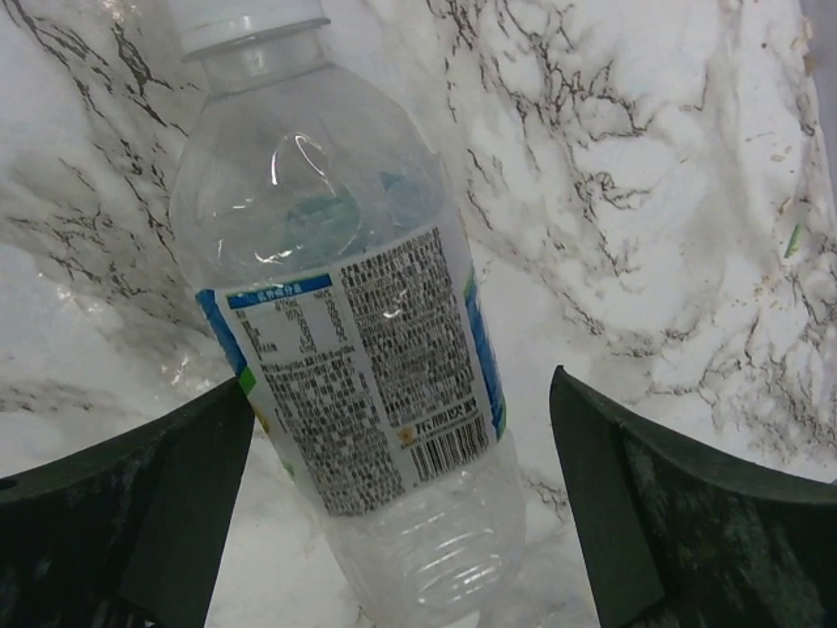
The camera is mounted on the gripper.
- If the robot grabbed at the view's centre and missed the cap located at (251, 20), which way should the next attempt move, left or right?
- left
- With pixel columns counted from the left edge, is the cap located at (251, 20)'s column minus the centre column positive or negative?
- negative
